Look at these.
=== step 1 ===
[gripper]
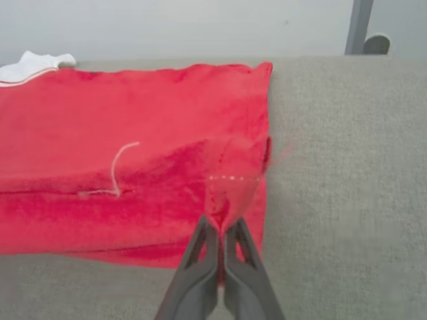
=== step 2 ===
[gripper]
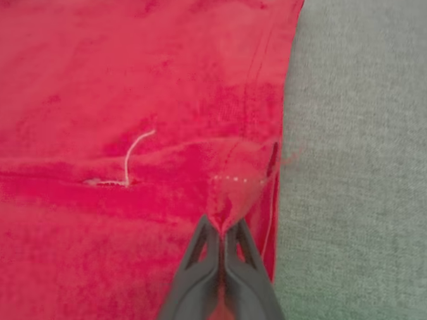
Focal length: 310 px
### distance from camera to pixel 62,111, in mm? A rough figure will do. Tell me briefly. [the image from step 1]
That's 335 mm.

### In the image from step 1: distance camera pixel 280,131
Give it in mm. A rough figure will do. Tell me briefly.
It's roughly 276 mm from the lens.

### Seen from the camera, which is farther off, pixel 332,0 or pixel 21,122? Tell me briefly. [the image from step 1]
Pixel 332,0 is further.

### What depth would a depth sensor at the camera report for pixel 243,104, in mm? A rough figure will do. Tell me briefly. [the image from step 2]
Estimated at 163 mm.

